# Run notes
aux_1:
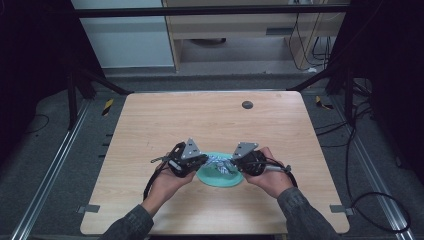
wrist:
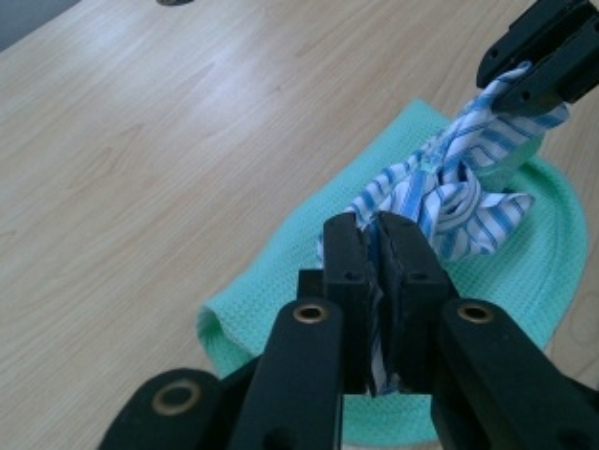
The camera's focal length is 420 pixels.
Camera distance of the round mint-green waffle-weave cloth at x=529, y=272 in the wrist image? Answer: Approximately 182 millimeters.
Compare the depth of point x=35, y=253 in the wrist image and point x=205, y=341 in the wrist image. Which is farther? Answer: The more distant is point x=35, y=253 in the wrist image.
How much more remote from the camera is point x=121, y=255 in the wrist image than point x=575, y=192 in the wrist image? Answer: About 31 millimeters further away.
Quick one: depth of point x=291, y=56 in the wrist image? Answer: The depth is 296 millimeters.
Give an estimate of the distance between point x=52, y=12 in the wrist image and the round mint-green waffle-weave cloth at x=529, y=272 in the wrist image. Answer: It's about 1807 millimeters.
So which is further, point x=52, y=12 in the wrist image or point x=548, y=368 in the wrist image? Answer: That's point x=52, y=12 in the wrist image.
